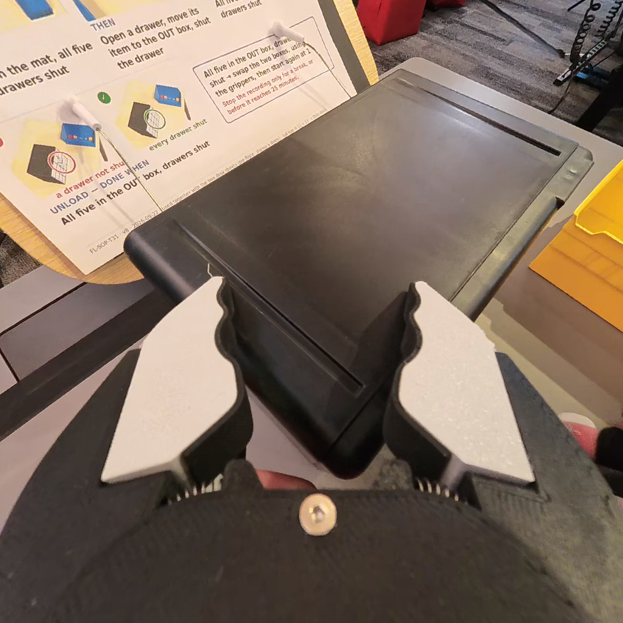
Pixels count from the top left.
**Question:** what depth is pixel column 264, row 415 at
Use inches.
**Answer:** 12.7 inches

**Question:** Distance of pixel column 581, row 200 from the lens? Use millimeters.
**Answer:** 472 millimeters

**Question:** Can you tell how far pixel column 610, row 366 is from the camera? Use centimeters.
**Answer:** 34.8 centimeters

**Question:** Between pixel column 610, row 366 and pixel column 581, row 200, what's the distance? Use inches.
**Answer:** 11.4 inches

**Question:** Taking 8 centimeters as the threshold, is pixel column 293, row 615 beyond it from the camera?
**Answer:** No

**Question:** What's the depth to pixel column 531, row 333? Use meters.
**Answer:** 0.366 meters

